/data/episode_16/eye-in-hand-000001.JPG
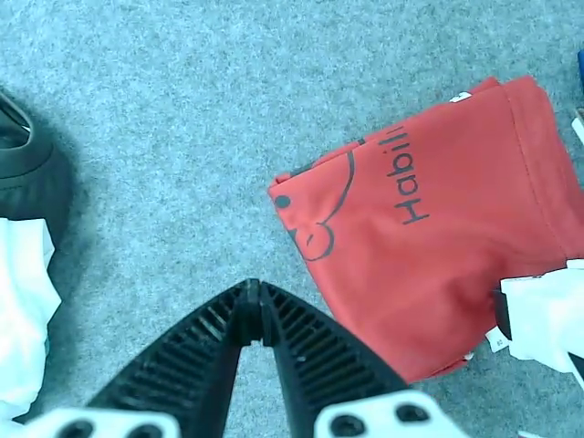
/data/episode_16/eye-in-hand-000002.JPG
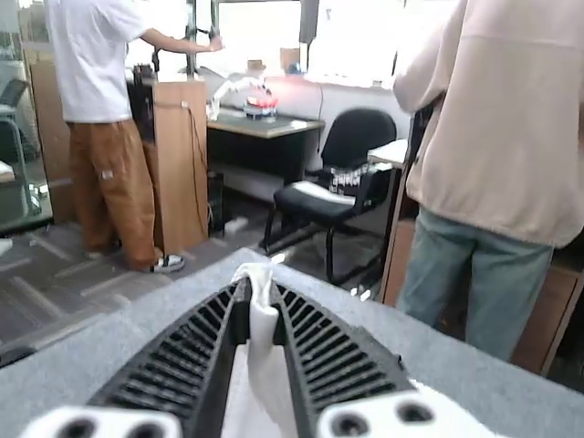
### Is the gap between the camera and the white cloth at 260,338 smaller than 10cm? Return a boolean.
false

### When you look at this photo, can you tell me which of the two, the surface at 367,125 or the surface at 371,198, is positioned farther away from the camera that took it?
It's the surface at 367,125.

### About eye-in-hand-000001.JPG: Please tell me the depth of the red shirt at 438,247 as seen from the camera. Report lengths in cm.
Estimated at 26.0cm.

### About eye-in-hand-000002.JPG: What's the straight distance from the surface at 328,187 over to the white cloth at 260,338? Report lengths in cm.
It's about 207.6cm.

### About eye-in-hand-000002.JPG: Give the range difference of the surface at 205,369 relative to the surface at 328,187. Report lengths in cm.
About -208.3cm.

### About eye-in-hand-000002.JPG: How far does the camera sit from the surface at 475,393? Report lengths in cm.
Roughly 53.0cm.

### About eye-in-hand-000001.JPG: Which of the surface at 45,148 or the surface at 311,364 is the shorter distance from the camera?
Pretty sure it's the surface at 311,364.

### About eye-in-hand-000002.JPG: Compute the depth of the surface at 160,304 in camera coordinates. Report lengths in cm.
Looks like 64.8cm.

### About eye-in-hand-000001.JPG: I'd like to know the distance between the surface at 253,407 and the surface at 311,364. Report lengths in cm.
About 21.3cm.

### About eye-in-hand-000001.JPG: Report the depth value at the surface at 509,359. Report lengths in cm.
Somewhere near 27.3cm.

